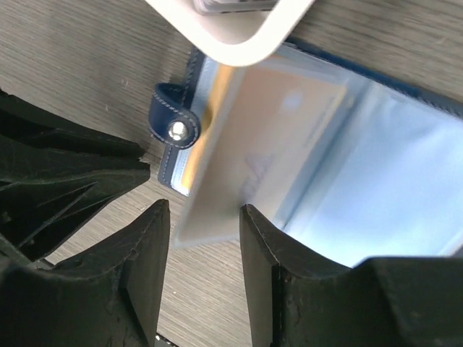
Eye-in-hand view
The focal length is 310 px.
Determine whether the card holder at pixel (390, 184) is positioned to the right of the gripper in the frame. yes
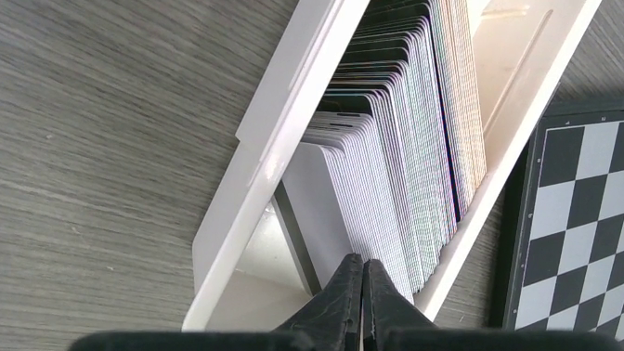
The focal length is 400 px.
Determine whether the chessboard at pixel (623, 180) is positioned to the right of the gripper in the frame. yes
